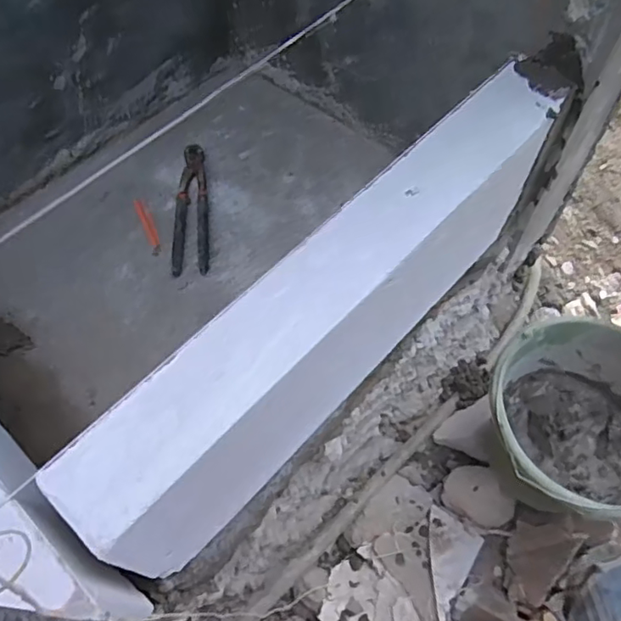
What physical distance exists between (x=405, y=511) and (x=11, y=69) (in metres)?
0.76

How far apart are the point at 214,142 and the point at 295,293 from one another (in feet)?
1.56

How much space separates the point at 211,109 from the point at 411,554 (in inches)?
27.98

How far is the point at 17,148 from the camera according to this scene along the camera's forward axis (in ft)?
2.42

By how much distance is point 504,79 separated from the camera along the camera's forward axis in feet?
1.88

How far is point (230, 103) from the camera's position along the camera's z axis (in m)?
0.88

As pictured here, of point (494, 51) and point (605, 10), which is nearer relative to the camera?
point (605, 10)

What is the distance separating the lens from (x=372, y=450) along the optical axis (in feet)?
2.74

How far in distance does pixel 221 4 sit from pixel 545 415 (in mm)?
746

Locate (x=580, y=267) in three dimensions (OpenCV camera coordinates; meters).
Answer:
(0.521, -0.083, 1.089)

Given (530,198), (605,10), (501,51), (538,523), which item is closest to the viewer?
(605,10)

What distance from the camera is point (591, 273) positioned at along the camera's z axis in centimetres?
108.4

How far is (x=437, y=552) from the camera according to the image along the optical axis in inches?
30.23

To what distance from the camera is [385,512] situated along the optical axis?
78.3 cm

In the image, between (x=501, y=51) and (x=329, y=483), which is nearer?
(x=501, y=51)

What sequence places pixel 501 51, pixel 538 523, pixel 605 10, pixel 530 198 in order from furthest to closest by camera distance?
pixel 538 523, pixel 530 198, pixel 501 51, pixel 605 10

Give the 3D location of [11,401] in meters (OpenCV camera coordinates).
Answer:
(-0.336, 0.103, 0.635)

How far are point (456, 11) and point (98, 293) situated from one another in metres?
0.54

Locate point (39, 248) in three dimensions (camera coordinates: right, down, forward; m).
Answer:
(-0.368, -0.085, 0.766)

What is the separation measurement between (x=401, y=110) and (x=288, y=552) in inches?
23.64

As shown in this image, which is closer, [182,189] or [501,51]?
[501,51]

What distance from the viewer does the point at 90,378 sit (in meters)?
0.66

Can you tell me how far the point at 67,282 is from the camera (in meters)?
0.74
